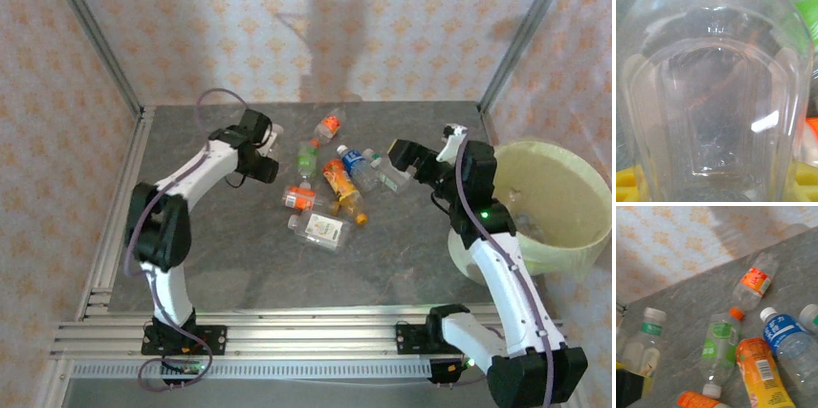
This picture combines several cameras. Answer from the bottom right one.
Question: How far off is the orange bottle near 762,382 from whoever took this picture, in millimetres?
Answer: Its depth is about 347 millimetres.

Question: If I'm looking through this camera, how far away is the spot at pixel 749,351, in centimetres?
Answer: Maybe 38.5 centimetres.

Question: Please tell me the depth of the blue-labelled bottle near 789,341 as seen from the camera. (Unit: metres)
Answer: Approximately 0.351 metres.

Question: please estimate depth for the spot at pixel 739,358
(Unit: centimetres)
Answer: I'd say 39.8 centimetres.

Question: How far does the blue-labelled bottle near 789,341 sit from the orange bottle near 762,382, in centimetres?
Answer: Estimated: 7.4 centimetres.

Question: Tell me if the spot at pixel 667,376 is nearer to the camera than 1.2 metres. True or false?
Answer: True

